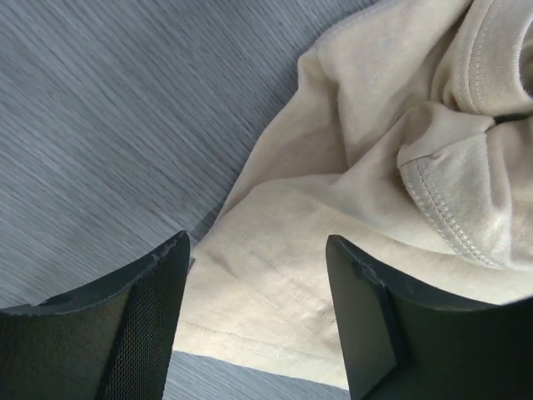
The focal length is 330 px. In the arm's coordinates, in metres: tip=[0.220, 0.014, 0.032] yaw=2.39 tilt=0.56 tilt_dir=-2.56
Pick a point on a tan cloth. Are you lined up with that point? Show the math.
Tan cloth: at (387, 154)
Going straight down, the gripper lands at: (254, 225)
Gap right in the picture ≈ 0.057 m
Gap up in the picture ≈ 0.039 m
Picture right, in the arm's axes = (cos(yaw), sin(yaw)) = (cos(2.39), sin(2.39)) = (-0.731, 0.683)
Picture up, in the arm's axes = (-sin(yaw), cos(yaw)) = (-0.683, -0.731)
Move = gap right * picture right + gap up * picture up = 0.057 * (-0.731, 0.683) + 0.039 * (-0.683, -0.731) = (-0.068, 0.010) m
Goal = tip + move = (0.220, 0.014) + (-0.068, 0.010) = (0.152, 0.024) m
Length of the move = sqrt((-0.068)^2 + 0.010^2) = 0.069 m
Lined up (within 0.02 m)? 0.069 >= 0.02, so no
